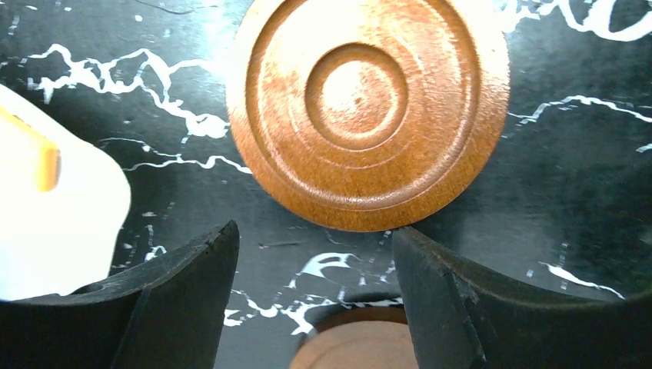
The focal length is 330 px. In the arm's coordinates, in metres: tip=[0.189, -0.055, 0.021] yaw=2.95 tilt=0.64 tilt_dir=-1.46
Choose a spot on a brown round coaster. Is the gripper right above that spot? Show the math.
Brown round coaster: pixel (367, 84)
Spot straight below the gripper: (314, 227)
Offset right in the image ≈ 0.021 m
Offset up in the image ≈ 0.062 m
Image right, in the arm's axes = (cos(yaw), sin(yaw)) = (cos(2.95), sin(2.95)) = (-0.982, 0.190)
Image up, in the arm's axes = (-sin(yaw), cos(yaw)) = (-0.190, -0.982)
Move = offset right · image right + offset up · image up = 0.021 · (-0.982, 0.190) + 0.062 · (-0.190, -0.982) = (-0.032, -0.057) m
Target = tip + move = (0.189, -0.055) + (-0.032, -0.057) = (0.157, -0.112) m
Length of the move = √((-0.032)² + (-0.057)²) = 0.065 m
Lined up (within 0.02 m)? 0.065 ≥ 0.02, so no
